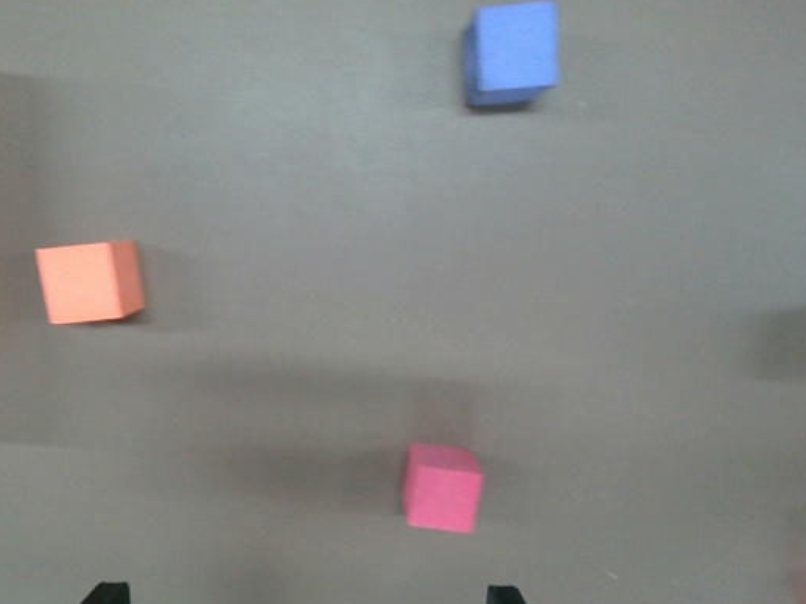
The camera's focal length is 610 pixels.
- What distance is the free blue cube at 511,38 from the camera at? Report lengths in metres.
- Somewhere near 0.448 m.
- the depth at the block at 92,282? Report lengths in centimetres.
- The depth is 49.2 cm.
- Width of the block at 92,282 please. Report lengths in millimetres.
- It's about 81 mm across.
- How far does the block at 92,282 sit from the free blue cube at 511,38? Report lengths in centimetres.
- About 37.8 cm.
